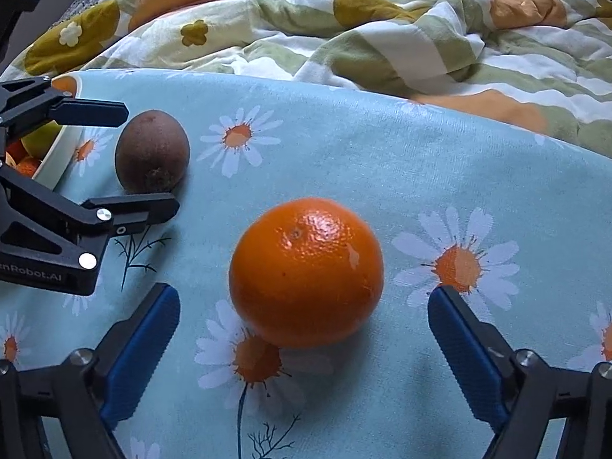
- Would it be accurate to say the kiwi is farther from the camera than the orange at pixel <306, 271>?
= yes
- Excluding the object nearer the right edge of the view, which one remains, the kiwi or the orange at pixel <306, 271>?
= the kiwi
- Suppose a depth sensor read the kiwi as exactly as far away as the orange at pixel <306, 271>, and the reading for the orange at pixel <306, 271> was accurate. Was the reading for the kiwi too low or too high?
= too low
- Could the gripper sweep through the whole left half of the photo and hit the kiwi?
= yes
